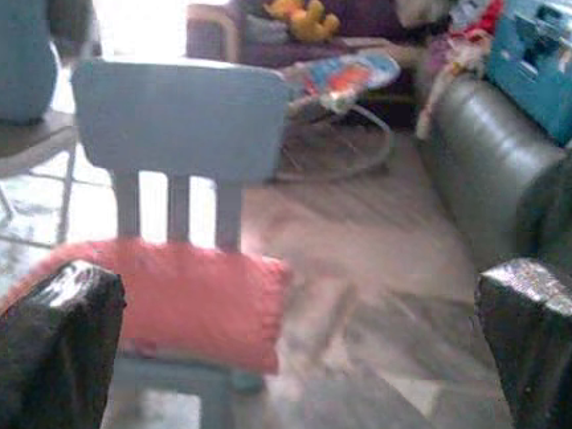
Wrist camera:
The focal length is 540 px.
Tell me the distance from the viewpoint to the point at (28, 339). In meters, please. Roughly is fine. The estimated depth of the point at (28, 339) from the camera is 0.07 meters.
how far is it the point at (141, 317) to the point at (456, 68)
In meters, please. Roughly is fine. A string stretched from the point at (141, 317) to the point at (456, 68) would measure 1.31 meters.
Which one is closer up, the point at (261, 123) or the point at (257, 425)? In the depth comparison of the point at (261, 123) and the point at (257, 425), the closer one is the point at (261, 123).
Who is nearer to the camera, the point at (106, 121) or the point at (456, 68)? For the point at (106, 121) versus the point at (456, 68), closer to the camera is the point at (106, 121).
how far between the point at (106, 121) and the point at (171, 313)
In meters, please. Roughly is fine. The distance of the point at (106, 121) from the point at (171, 313) is about 0.34 meters.
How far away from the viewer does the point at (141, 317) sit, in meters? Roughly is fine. The point at (141, 317) lies at roughly 0.75 meters from the camera.
